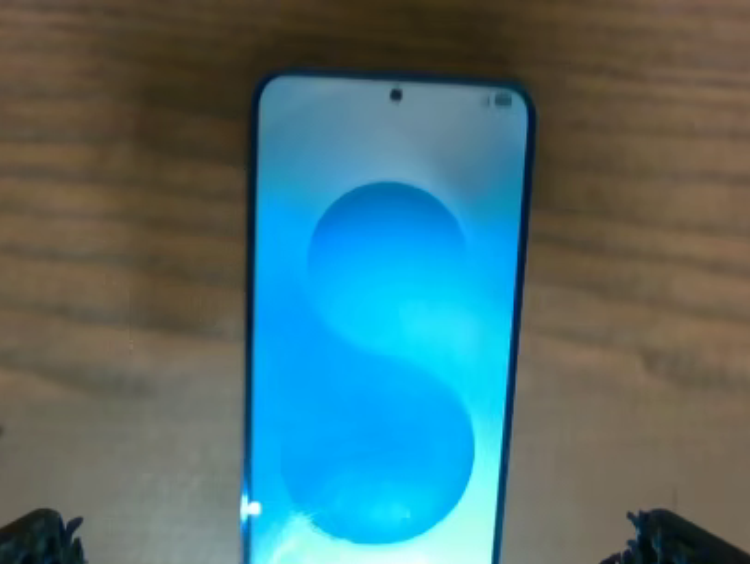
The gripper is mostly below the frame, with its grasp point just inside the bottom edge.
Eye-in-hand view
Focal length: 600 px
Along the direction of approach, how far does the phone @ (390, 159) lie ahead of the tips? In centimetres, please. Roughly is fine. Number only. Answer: 9
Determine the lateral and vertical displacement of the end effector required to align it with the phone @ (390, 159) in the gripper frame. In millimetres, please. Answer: right by 12, up by 44
